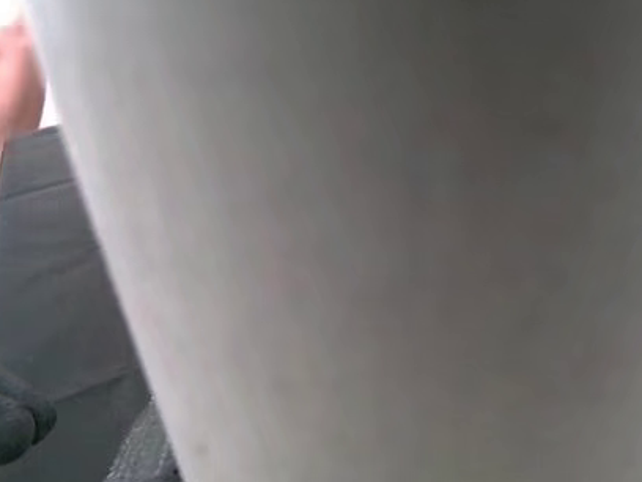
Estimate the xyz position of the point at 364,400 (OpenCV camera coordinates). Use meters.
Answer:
(0.004, 0.013, 0.053)

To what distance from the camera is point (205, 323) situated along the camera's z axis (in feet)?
0.18

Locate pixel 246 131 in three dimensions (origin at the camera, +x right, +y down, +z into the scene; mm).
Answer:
(-5, -8, 45)

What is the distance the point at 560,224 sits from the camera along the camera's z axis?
0.146 feet

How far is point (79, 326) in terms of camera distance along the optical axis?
32.5 centimetres

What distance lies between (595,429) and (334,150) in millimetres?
33

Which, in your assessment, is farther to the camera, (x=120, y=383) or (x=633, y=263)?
(x=120, y=383)

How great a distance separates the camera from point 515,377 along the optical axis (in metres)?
0.05

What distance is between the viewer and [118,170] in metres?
0.05

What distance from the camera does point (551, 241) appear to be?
0.04 m

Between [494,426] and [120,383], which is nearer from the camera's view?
[494,426]

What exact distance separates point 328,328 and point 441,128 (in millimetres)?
18

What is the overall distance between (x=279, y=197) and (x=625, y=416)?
0.03m

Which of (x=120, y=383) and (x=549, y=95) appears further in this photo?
(x=120, y=383)

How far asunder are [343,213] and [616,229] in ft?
0.07

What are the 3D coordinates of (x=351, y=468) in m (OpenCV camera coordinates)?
(0.003, 0.020, 0.057)

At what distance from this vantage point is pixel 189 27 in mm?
42

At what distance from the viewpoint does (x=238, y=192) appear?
0.05 metres

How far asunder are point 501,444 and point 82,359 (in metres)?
0.28

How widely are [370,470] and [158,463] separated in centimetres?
2.6

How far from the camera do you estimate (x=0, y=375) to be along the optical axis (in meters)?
0.20
